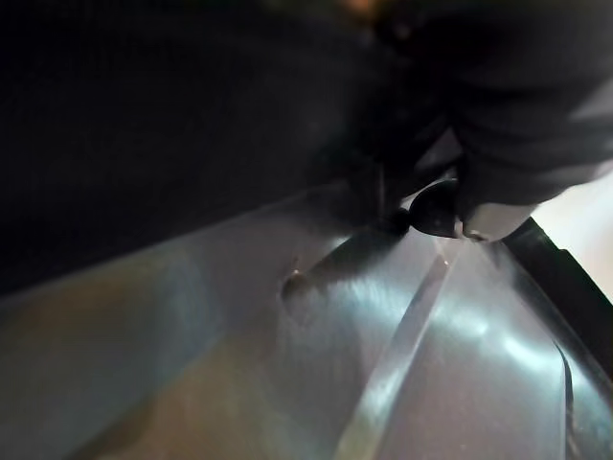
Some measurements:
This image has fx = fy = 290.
real distance pixel <212, 424> to pixel <245, 248> (m): 0.041
depth at pixel <319, 183> (m): 0.113
Euclidean pixel <239, 352>–pixel <564, 183> (m): 0.081
estimated depth of pixel <239, 352> (m): 0.068
spatial distance pixel <319, 183> to pixel <250, 362> (m): 0.070
sensor-to-pixel <184, 172> distance (m): 0.061
sensor-to-pixel <564, 183> distance (m): 0.062
